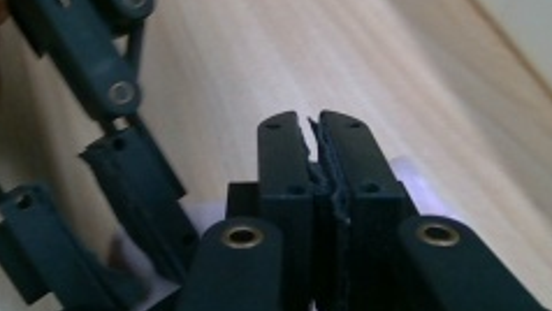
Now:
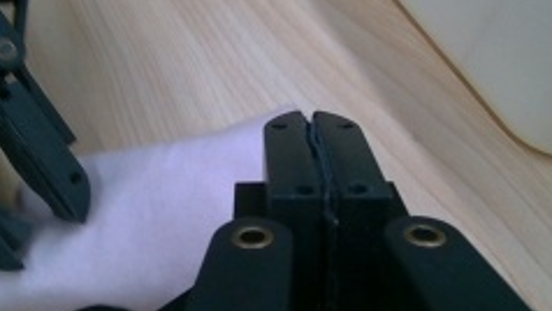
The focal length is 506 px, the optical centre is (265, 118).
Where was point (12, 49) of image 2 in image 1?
[128, 93]
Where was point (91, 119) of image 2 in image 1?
[185, 162]
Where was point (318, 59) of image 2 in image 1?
[426, 105]
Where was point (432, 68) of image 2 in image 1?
out of view
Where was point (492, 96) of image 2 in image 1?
out of view
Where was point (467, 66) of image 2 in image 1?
out of view
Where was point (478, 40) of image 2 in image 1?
out of view
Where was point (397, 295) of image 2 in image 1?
on the gripper
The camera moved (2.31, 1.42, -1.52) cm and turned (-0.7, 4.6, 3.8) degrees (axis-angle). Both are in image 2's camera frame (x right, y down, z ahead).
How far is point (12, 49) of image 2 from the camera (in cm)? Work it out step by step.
Same point in image 1: (128, 93)
Lens distortion: small
Without the rotation = (128, 93) rotated by (0.7, -4.6, -3.8) degrees = (82, 97)
Shift in x = 82 - 12 = 70 px
Pixels from centre = 82 - 265 = -183 px
Depth = (focal length × move right - pixels from centre × move ahead) / shift = (506 × 2.31 - (-183) × (-1.52)) / 70 = (1168.86 - 278.16) / 70 = 890.7 / 70 = 12.7 cm
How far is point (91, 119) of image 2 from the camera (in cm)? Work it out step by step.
Same point in image 1: (185, 162)
Lens distortion: small
Without the rotation = (185, 162) rotated by (0.7, -4.6, -3.8) degrees = (146, 163)
Shift in x = 146 - 91 = 55 px
Pixels from centre = 146 - 265 = -119 px
Depth = (focal length × move right - pixels from centre × move ahead) / shift = (506 × 2.31 - (-119) × (-1.52)) / 55 = (1168.86 - 180.88) / 55 = 987.98 / 55 = 18.0 cm
